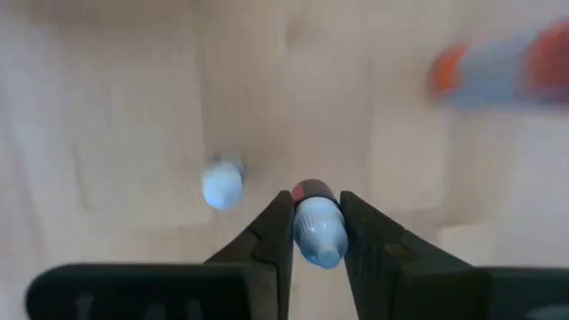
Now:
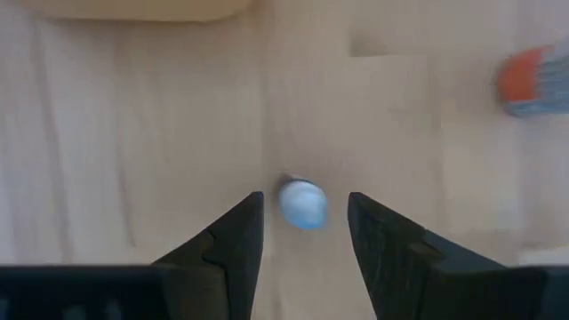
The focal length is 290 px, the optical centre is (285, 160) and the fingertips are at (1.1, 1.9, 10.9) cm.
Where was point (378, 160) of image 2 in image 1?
[306, 144]
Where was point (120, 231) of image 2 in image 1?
[75, 196]
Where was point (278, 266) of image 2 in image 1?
[215, 231]
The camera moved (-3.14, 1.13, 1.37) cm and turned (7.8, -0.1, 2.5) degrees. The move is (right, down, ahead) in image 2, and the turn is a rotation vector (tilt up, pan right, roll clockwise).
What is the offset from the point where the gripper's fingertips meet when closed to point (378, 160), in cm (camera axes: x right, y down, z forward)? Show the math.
In image 1: (306, 144)
Lens distortion: small
Corrected for the turn = (306, 144) rotated by (-7.8, 0.1, -2.5) degrees = (307, 183)
Parallax in x = 307 − 378 = -71 px
Pixels from centre = 307 − 285 = 22 px
Depth = (focal length × move right − pixels from centre × move ahead) / parallax = (290 × (-3.14) − 22 × 1.37) / (-71) = (-910.6 − 30.14) / (-71) = -940.74 / (-71) = 13.2 cm
Right of the camera = (x − centre x) × depth / focal length = (378 − 285) × 13.2 / 290 = 4.2 cm
Down from the camera = (y − centre y) × depth / focal length = (160 − 160) × 13.2 / 290 = 0.0 cm
Offset = (right, down, depth) − fingertips = (4.2, 0.0, 13.2) − (1.1, 1.9, 10.9) = (3.1, -1.9, 2.3) cm
Between the fingers? no
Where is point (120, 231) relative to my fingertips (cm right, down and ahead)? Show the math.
In image 1: (75, 196)
Lens distortion: small
Corrected for the turn = (75, 196) rotated by (-7.8, 0.1, -2.5) degrees = (72, 246)
Parallax in x = 72 − 120 = -48 px
Pixels from centre = 72 − 285 = -213 px
Depth = (focal length × move right − pixels from centre × move ahead) / parallax = (290 × (-3.14) − (-213) × 1.37) / (-48) = (-910.6 − (-291.81)) / (-48) = -618.79 / (-48) = 12.9 cm
Right of the camera = (x − centre x) × depth / focal length = (120 − 285) × 12.9 / 290 = -7.3 cm
Down from the camera = (y − centre y) × depth / focal length = (231 − 160) × 12.9 / 290 = 3.2 cm
Offset = (right, down, depth) − fingertips = (-7.3, 3.2, 12.9) − (1.1, 1.9, 10.9) = (-8.4, 1.3, 2.0) cm
Between the fingers? no
